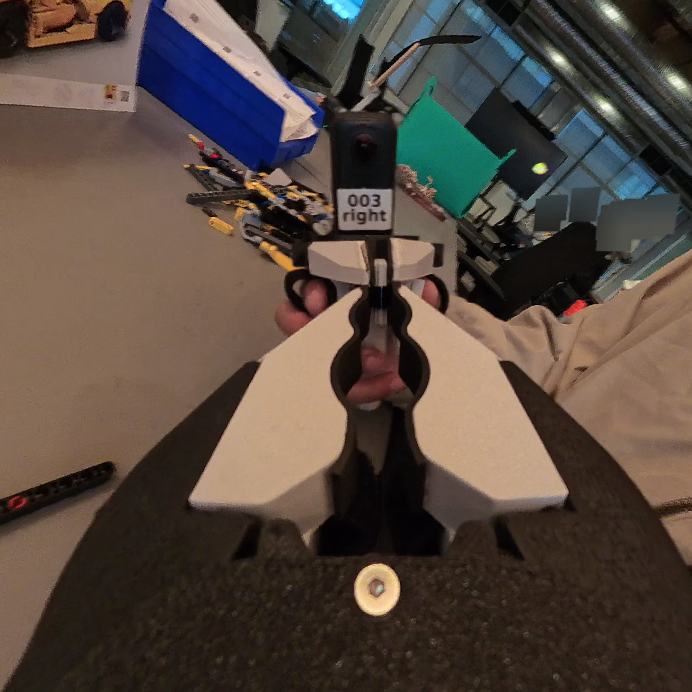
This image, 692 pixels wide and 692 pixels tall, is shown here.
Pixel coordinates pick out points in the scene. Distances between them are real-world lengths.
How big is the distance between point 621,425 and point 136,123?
22.96 inches

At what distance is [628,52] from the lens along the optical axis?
3648 millimetres

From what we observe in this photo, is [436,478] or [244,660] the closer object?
[244,660]

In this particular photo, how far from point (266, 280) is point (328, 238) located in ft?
0.507

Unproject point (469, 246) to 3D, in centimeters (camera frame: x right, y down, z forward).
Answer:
(55.6, -44.3, 161.5)

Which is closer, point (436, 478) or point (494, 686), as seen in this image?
point (494, 686)

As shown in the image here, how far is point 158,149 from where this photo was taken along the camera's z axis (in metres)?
0.446

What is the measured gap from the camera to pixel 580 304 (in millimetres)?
1945

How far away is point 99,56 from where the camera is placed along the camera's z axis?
398 millimetres

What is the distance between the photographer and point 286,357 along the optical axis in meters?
0.099

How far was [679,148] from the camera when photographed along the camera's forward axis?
4140mm

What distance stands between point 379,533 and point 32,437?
19.5cm

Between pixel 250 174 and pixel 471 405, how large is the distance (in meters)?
0.496

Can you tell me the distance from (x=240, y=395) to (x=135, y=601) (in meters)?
0.040

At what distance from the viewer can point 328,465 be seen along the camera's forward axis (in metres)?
0.072

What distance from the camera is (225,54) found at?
0.623 metres

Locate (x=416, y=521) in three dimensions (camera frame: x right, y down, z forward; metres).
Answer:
(0.051, 0.119, 0.265)

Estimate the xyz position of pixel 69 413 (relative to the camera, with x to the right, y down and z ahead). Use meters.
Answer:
(-0.140, 0.034, 0.215)

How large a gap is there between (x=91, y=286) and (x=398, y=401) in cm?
25.3

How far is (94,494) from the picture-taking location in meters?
0.197
